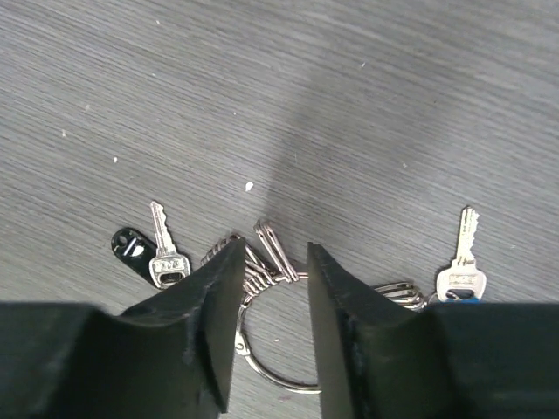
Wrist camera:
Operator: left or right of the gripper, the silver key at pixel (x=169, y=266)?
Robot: Left.
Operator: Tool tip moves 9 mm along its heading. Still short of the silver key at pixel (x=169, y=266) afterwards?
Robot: yes
